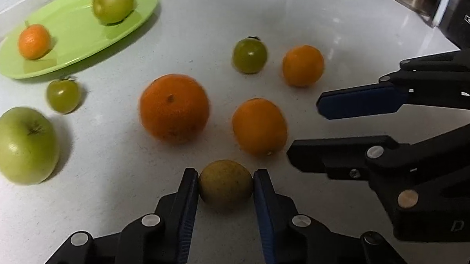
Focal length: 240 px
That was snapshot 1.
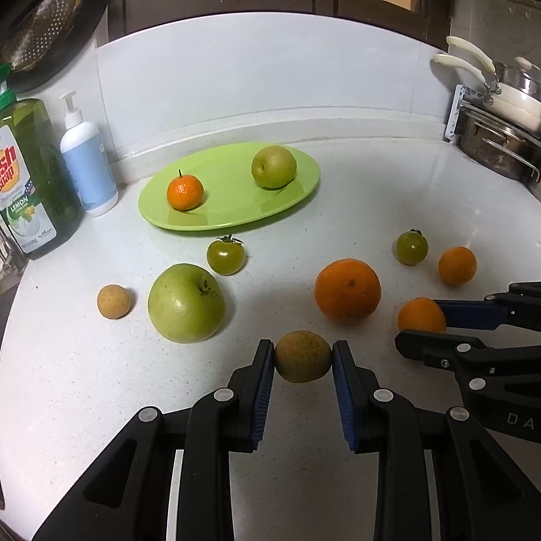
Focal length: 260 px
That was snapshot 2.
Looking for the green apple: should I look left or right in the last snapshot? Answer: left
